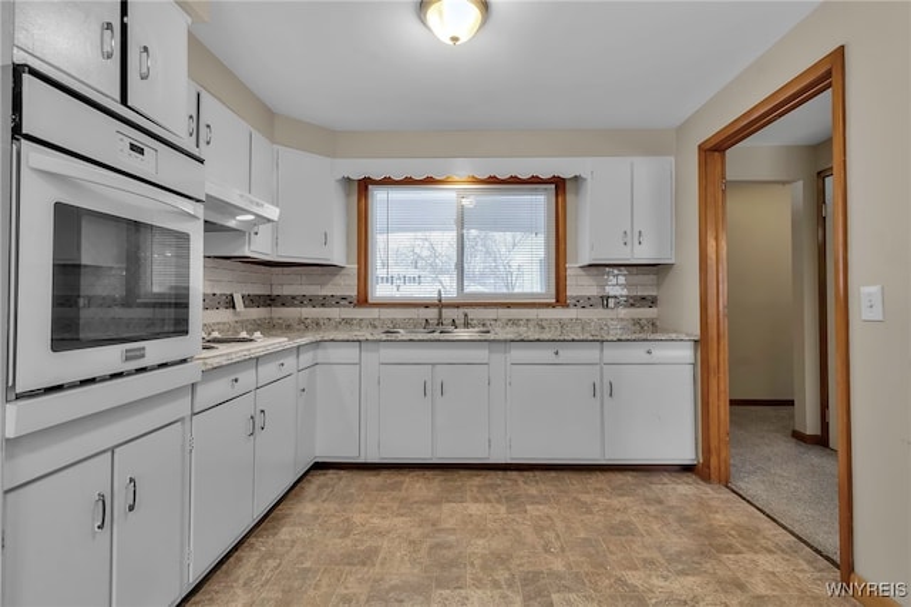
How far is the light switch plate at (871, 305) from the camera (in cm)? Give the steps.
Endpoints: (871, 285), (872, 321)
Physical size ≈ 13.1 cm
Size in pixels = sqrt((872 - 871)^2 + (321 - 285)^2) = 36 px
Focal length ≈ 490 px
Depth = focal length * physical size / size in pixels = 490 * 13.1 / 36 = 178.3 cm
